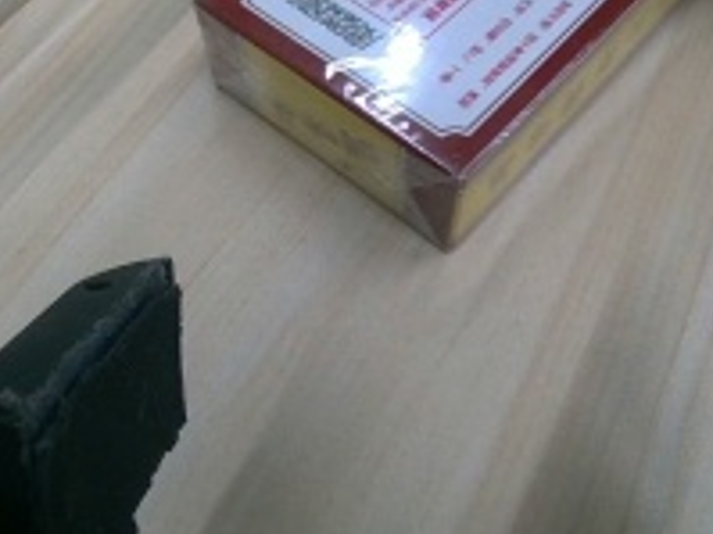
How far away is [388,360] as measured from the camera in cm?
13.1

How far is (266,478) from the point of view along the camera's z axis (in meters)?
0.122

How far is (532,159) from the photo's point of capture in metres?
0.150

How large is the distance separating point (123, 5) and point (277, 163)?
53 mm

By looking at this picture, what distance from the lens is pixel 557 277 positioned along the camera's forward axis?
13.8 cm

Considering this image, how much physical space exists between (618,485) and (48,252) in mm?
104

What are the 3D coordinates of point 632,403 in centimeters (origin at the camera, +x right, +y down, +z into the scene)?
(4.6, 2.3, 12.7)

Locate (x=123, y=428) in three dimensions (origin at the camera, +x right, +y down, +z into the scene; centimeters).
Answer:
(-2.2, 1.6, 7.8)

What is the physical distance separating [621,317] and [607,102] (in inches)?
1.90

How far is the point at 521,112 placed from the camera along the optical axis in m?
0.126

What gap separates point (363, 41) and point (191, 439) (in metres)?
0.071

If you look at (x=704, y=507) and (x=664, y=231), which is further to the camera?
(x=664, y=231)

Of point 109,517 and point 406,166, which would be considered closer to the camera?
point 109,517

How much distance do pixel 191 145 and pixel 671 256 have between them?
0.304 feet

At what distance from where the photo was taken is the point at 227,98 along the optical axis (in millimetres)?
156

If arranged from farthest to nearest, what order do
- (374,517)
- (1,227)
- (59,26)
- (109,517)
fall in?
(59,26)
(1,227)
(374,517)
(109,517)

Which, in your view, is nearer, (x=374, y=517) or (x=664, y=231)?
(x=374, y=517)

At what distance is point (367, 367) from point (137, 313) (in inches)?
2.23

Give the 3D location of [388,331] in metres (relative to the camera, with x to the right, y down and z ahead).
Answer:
(0.006, 0.011, 0.133)

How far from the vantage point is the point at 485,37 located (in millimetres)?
133

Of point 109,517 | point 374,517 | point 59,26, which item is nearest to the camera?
point 109,517

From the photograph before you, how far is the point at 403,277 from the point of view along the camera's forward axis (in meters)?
0.138

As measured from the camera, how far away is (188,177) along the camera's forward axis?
0.483ft
